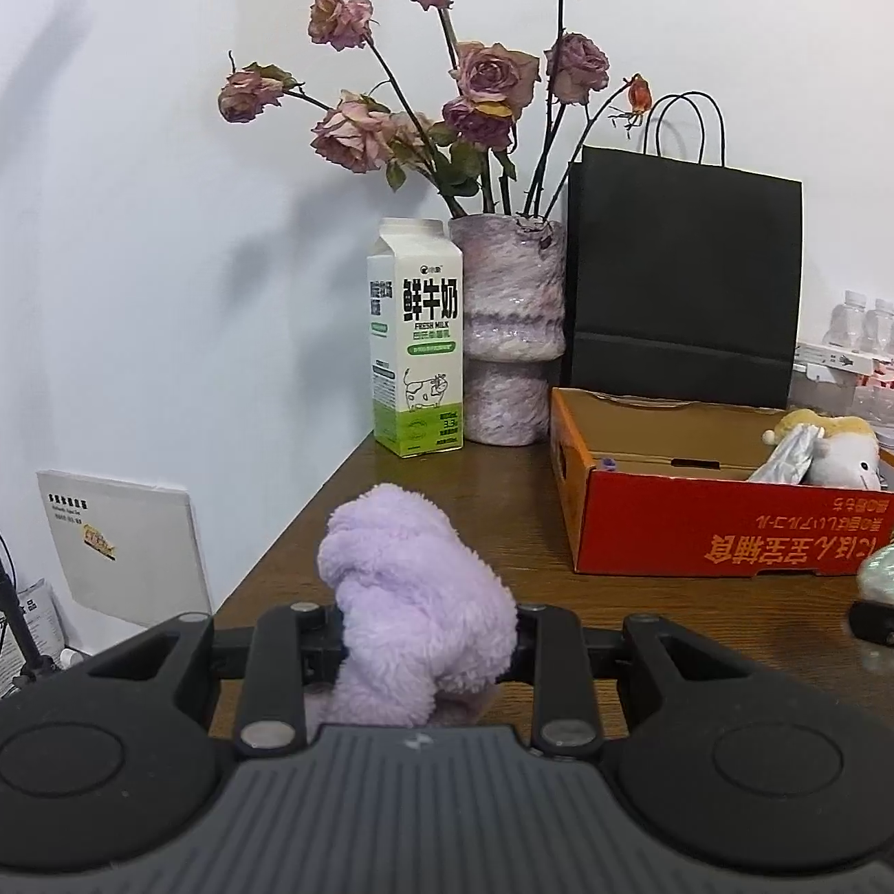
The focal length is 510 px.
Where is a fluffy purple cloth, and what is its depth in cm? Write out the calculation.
Position in the image: (428, 616)
Opposite edges: (341, 609), (515, 625)
Size in the image = sqrt((515 - 341)**2 + (625 - 609)**2) = 175 px
Actual size ~ 3.6 cm
Distance = focal length * actual size / size in the image = 510 * 3.6 / 175 = 10.5 cm
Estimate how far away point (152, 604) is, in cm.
89.9
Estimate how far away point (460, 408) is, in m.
0.52
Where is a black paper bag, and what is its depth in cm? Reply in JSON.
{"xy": [683, 256], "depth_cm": 44.7}
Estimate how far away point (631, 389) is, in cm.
50.0
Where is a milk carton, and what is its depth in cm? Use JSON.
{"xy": [416, 284], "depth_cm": 45.9}
